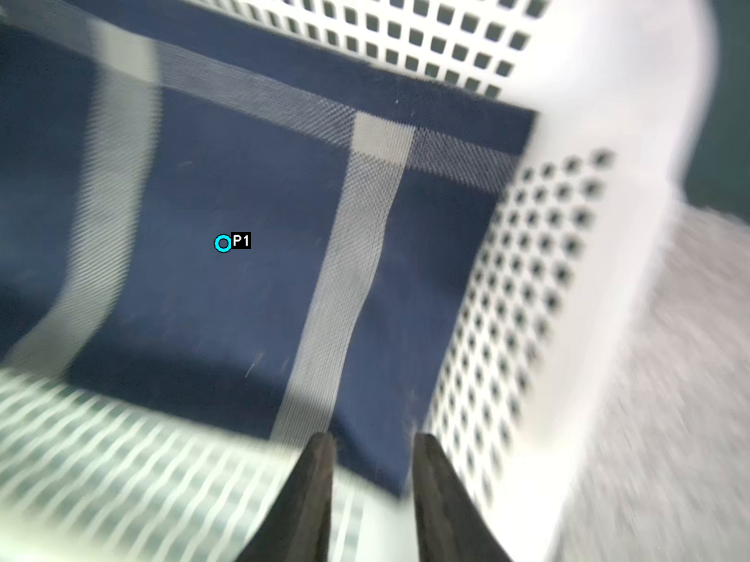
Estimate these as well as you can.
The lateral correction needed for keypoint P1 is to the left.
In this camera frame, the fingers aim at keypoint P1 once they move up.
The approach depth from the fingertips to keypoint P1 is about 11.5 cm.
